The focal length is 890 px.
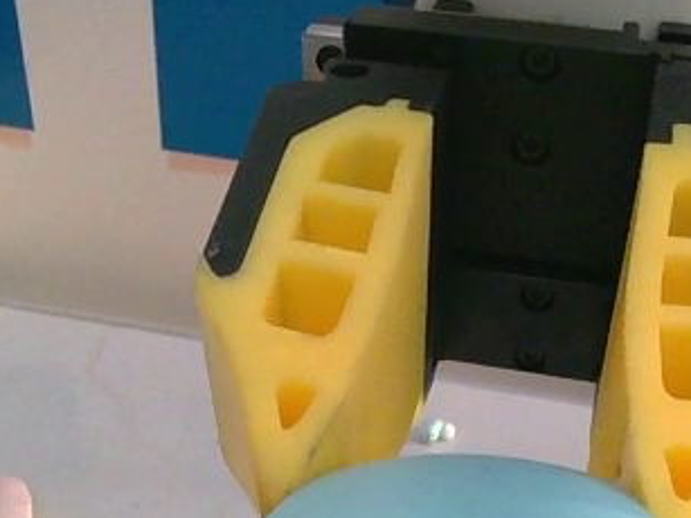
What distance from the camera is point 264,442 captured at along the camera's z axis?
103 millimetres

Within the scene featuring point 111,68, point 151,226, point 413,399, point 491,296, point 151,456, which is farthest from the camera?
point 151,226

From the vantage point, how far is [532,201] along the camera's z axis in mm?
156

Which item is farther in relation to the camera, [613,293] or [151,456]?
[151,456]

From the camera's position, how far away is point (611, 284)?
159mm

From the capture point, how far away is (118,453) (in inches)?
23.86

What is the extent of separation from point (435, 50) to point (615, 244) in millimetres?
47

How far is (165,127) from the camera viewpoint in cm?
74.2

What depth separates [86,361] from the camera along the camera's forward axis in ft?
2.295

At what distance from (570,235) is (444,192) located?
2.4cm

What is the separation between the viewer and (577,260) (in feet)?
0.523

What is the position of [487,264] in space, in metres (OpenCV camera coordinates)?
(0.027, 0.001, 0.164)

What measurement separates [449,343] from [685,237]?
0.205 feet

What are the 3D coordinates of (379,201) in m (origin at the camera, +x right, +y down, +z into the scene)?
(0.005, -0.008, 0.122)

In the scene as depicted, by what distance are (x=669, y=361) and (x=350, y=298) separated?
41mm

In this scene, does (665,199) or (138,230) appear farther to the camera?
(138,230)

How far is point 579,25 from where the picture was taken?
14.9 cm

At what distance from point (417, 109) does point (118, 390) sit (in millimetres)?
576

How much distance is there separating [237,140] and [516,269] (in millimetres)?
588

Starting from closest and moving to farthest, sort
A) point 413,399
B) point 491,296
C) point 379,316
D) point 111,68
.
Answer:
point 379,316 < point 413,399 < point 491,296 < point 111,68

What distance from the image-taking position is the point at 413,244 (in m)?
0.124

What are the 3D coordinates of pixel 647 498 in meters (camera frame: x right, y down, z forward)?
(0.033, 0.026, 0.092)

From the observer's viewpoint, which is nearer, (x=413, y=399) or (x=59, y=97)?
(x=413, y=399)
